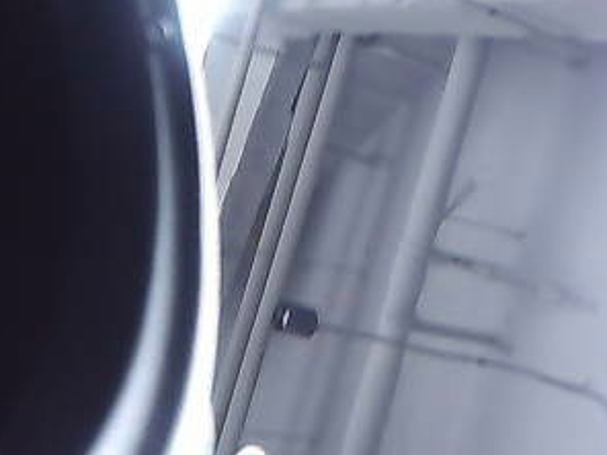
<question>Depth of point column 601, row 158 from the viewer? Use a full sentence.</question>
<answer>Looking through the camera, point column 601, row 158 is about 305.8 centimeters away.</answer>
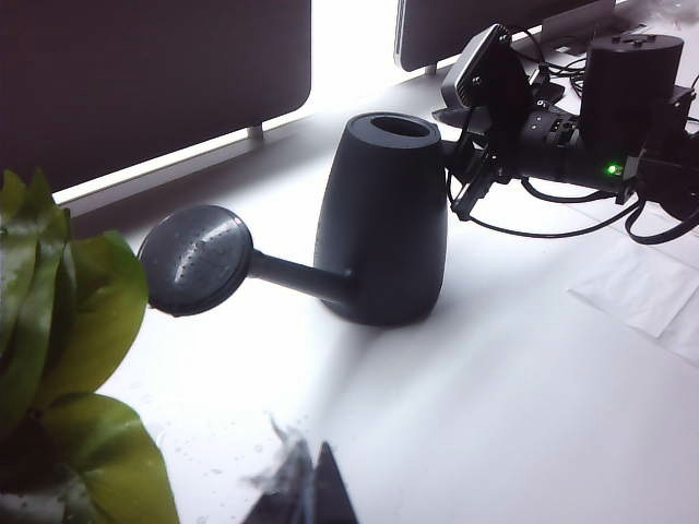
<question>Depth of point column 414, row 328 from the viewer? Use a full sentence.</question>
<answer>Looking through the camera, point column 414, row 328 is about 47.6 centimeters away.</answer>
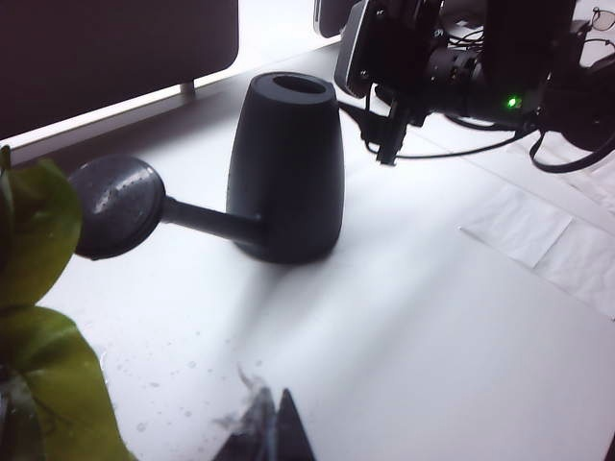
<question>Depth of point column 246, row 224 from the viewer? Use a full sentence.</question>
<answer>Looking through the camera, point column 246, row 224 is about 41.9 centimeters away.</answer>
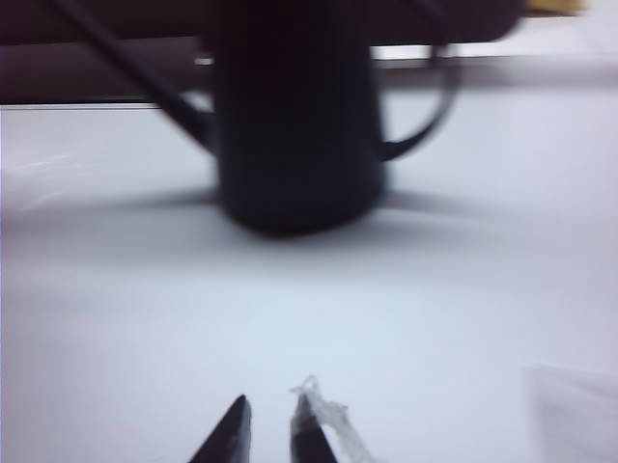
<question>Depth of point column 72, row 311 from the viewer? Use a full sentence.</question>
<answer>Looking through the camera, point column 72, row 311 is about 28.2 centimeters away.</answer>
